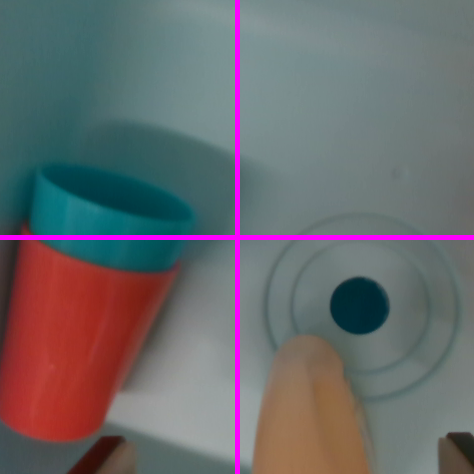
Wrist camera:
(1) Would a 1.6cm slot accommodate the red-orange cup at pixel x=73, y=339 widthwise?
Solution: No.
